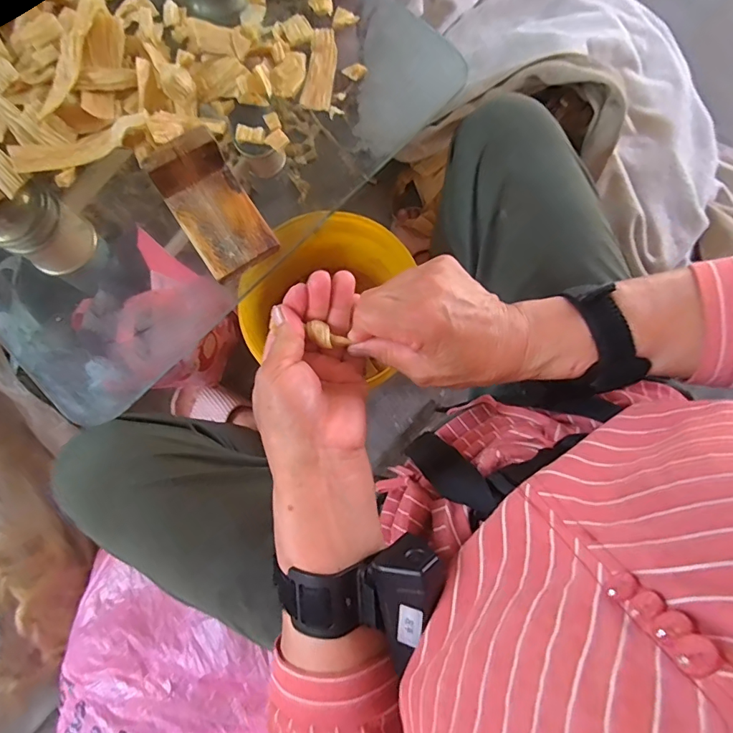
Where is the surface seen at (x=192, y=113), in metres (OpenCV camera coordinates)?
(-0.163, -0.236, 0.403)

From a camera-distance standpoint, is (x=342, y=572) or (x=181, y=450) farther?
(x=181, y=450)

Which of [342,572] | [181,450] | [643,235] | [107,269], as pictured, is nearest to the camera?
[342,572]

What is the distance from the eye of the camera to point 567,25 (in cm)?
70.4

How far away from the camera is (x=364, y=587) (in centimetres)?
26.6

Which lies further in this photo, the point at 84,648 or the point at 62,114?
the point at 84,648

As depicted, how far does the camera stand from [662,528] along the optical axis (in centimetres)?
19.8

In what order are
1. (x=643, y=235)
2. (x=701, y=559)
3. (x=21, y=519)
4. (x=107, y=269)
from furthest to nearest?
(x=643, y=235) → (x=21, y=519) → (x=107, y=269) → (x=701, y=559)

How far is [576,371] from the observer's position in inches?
11.44

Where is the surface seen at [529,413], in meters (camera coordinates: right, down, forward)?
(0.122, 0.034, 0.357)

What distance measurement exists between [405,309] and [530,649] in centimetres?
17.0

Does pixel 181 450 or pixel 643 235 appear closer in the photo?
pixel 181 450

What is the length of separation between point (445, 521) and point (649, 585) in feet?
0.430

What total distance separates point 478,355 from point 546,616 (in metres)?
0.135

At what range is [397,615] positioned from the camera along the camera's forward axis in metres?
0.254

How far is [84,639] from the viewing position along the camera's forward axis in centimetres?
62.7

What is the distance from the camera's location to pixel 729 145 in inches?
36.24

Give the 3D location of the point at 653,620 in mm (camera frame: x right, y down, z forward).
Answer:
(101, 89, 175)

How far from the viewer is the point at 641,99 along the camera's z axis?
742mm

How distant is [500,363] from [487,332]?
21 millimetres

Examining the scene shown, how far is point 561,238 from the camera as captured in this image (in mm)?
410

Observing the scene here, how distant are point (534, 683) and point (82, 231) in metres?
0.596

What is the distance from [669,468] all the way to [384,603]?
15.6cm
